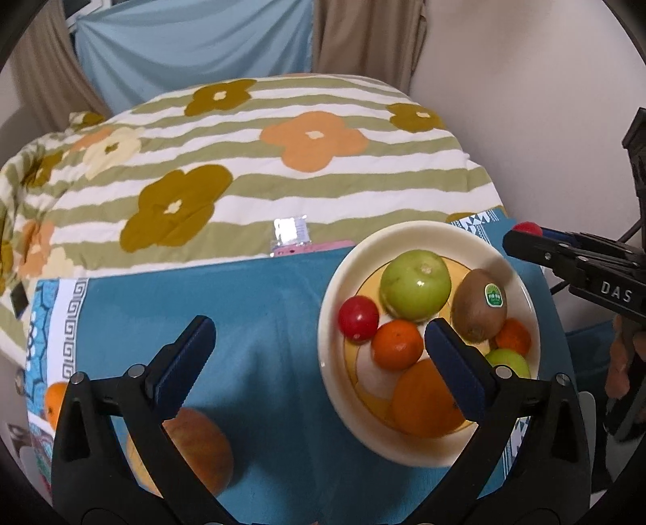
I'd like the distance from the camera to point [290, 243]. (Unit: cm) Approximately 45 centimetres.
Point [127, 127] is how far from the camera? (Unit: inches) About 26 inches.
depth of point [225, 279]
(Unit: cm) 21 centimetres, roughly.
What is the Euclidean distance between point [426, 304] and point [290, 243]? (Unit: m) It's about 0.32 metres.
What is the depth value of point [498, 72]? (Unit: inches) Somewhere near 21 inches.
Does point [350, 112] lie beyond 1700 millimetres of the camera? No.
